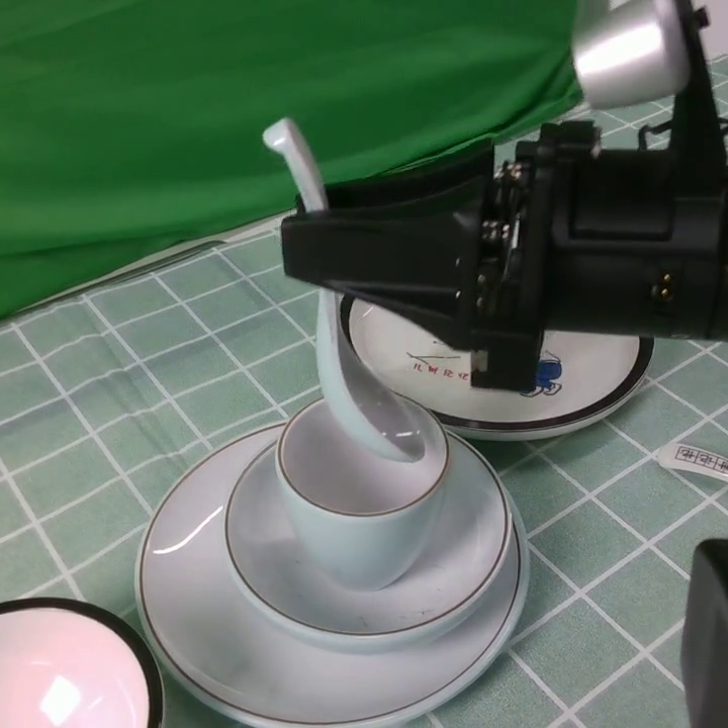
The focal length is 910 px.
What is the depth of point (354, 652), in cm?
37.2
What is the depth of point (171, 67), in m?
0.588
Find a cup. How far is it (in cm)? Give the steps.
Pixel: (361, 498)
Edges: (281, 494), (443, 494)
Apparent size = 443 - 281 = 162 px
Actual size: about 6.5 cm
Distance = focal length * actual size / apparent size = 910 * 6.5 / 162 = 36.5 cm
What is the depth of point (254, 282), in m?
0.620
